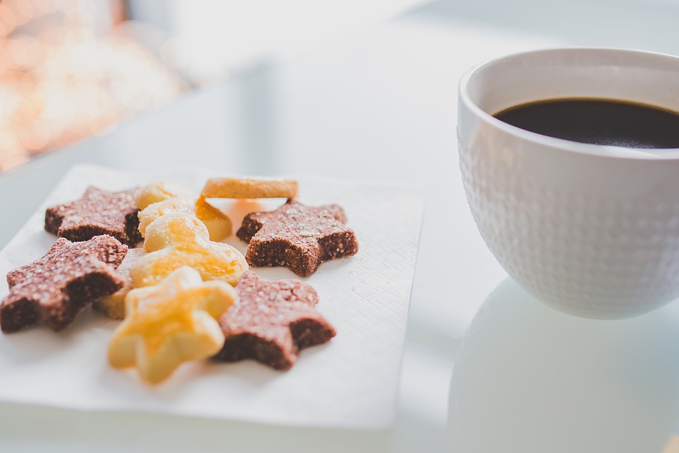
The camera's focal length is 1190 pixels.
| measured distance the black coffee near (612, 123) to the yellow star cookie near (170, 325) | 171 mm |
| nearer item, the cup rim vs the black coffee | the cup rim |
